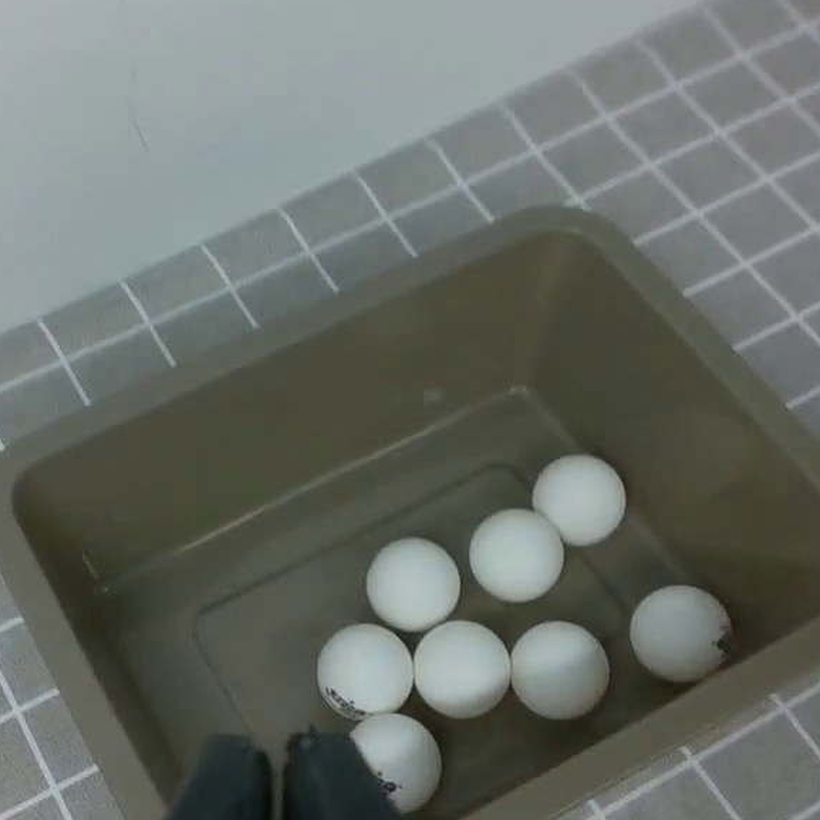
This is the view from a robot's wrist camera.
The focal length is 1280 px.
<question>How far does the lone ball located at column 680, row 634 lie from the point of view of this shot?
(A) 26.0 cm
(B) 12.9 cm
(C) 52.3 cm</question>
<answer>C</answer>
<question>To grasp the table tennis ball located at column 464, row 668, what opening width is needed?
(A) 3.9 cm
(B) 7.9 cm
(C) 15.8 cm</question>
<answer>A</answer>
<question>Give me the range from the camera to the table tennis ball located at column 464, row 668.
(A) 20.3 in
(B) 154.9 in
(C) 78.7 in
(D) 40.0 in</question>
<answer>A</answer>
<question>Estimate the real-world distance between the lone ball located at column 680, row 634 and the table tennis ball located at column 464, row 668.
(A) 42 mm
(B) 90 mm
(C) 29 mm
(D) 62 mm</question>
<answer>B</answer>
